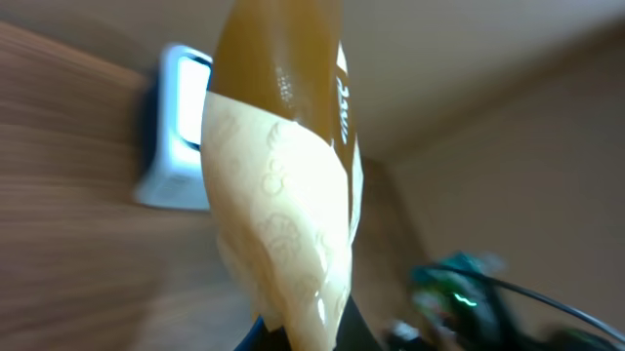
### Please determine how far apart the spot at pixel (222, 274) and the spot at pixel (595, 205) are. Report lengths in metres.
The distance is about 0.843 m.

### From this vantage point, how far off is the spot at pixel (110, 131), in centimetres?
I'd estimate 27.0 cm.

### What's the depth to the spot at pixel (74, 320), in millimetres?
That's 190 mm.

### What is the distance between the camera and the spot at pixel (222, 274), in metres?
That's 0.292 m.

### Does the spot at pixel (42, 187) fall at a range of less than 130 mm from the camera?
No

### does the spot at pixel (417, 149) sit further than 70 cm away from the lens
Yes

